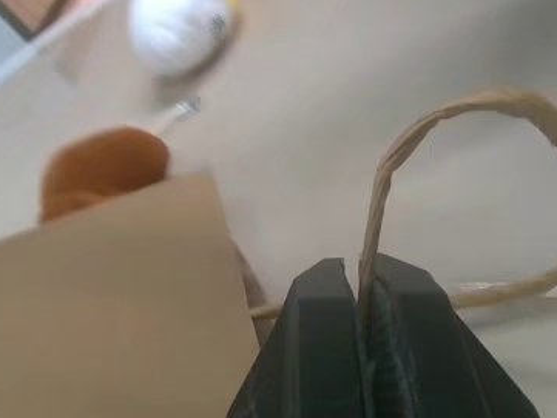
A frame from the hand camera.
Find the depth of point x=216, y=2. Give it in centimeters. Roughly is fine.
The depth is 37 centimeters.
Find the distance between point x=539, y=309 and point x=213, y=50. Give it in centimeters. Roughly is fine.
It's about 28 centimeters.
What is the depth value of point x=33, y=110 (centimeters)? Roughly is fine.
55 centimeters.
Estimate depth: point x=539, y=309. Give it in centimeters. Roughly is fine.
Somewhere near 15 centimeters.
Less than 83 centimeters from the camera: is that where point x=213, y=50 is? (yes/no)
yes
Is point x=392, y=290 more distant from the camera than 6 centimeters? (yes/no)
yes
